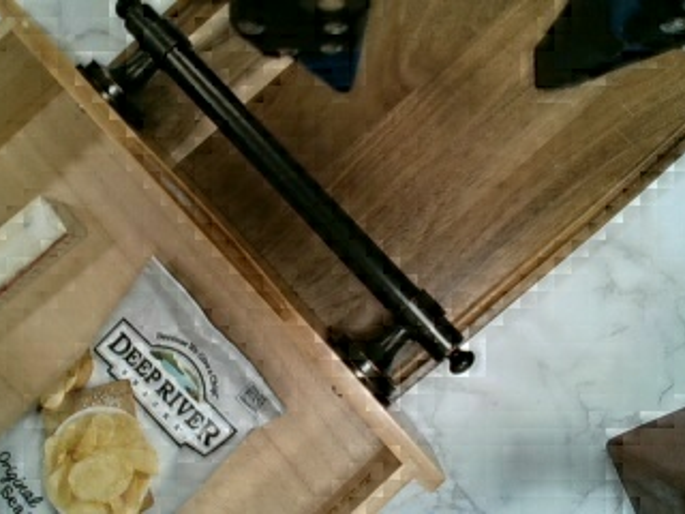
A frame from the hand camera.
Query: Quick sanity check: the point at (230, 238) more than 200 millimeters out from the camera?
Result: Yep.
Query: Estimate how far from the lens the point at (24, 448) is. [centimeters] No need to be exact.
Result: About 39 centimeters.
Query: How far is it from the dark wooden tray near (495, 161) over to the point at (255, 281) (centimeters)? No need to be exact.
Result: About 19 centimeters.
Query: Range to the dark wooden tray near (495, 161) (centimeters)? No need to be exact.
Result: About 44 centimeters.
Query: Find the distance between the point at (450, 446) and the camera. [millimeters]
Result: About 449 millimeters.
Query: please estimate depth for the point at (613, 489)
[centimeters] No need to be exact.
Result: About 44 centimeters.
